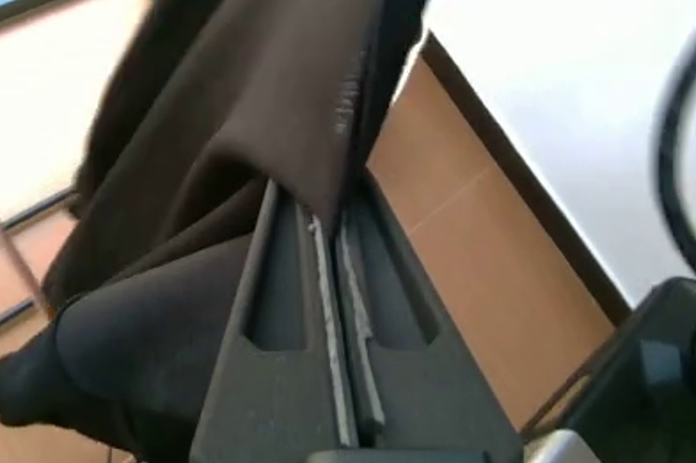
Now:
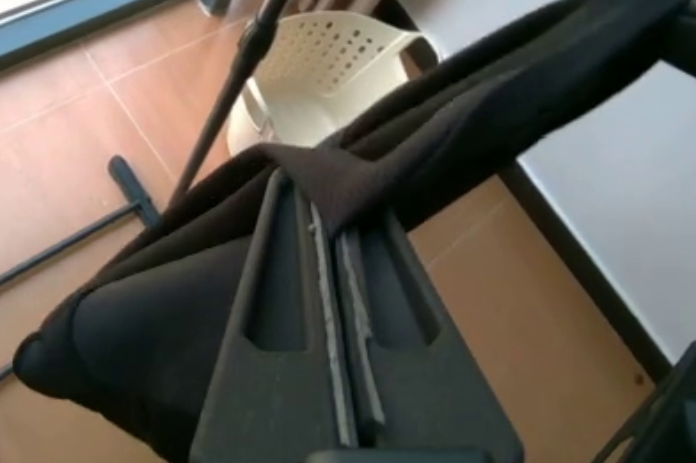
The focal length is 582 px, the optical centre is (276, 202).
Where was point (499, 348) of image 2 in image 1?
[479, 312]
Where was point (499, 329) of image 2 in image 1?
[480, 293]
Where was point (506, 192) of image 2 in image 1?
[490, 158]
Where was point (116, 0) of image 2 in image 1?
out of view
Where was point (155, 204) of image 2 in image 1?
hidden
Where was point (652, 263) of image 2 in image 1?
[631, 230]
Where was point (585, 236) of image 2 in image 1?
[566, 204]
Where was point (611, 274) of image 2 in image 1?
[591, 240]
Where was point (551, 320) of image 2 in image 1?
[531, 285]
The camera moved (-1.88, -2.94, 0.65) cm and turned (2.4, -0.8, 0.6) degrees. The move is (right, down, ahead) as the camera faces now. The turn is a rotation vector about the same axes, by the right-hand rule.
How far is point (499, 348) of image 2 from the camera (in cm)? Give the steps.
Same point in image 1: (479, 312)
Lens distortion: small
Without the rotation = (479, 312) rotated by (-2.4, 0.8, -0.6) degrees = (491, 336)
Shift in y = 336 − 348 = -12 px
Pixels from centre = 336 − 202 = 134 px
Depth = (focal length × move down − pixels from centre × move ahead) ÷ shift = (582 × (-2.94) − 134 × 0.65) ÷ (-12) = (-1711.08 − 87.1) ÷ (-12) = -1798.18 ÷ (-12) = 149.8 cm
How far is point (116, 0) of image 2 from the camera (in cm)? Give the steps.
Same point in image 1: out of view, so can't triangulate
Depth ≈ 141.7 cm
